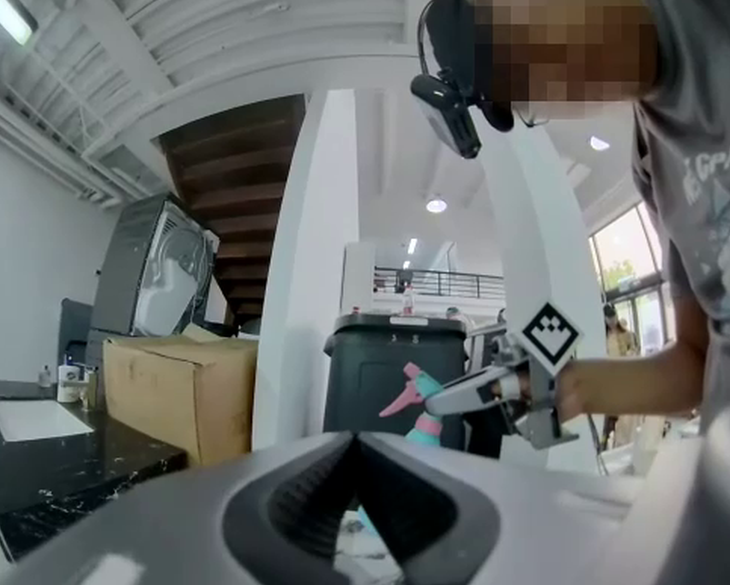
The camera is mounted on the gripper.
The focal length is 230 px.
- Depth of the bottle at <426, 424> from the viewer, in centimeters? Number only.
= 24.3
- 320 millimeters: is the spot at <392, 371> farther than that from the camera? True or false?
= true
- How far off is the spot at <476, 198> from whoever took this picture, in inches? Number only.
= 240.8
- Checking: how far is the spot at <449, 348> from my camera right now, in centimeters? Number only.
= 80.2
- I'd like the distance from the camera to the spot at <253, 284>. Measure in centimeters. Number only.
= 247.2
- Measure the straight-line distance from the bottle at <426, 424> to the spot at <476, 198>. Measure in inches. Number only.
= 285.5
